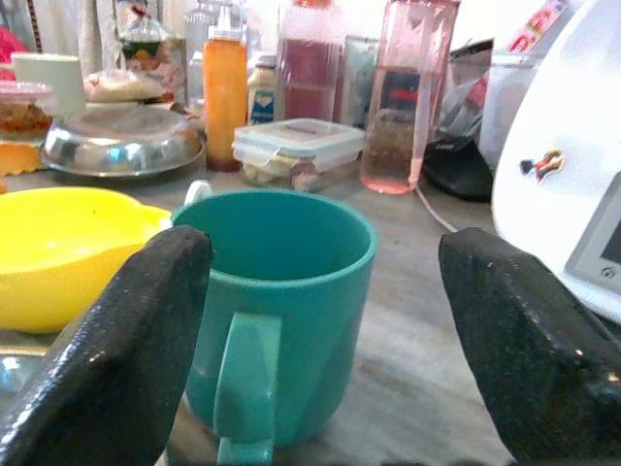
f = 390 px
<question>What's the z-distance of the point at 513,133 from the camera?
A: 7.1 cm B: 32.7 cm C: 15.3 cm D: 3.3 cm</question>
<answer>B</answer>
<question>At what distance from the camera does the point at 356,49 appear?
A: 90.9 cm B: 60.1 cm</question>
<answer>B</answer>
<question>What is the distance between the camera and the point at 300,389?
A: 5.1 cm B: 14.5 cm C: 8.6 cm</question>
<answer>B</answer>
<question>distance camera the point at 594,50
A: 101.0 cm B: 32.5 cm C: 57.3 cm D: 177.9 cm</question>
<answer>B</answer>
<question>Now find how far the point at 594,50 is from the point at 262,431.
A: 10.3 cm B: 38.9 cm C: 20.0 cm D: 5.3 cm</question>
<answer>B</answer>
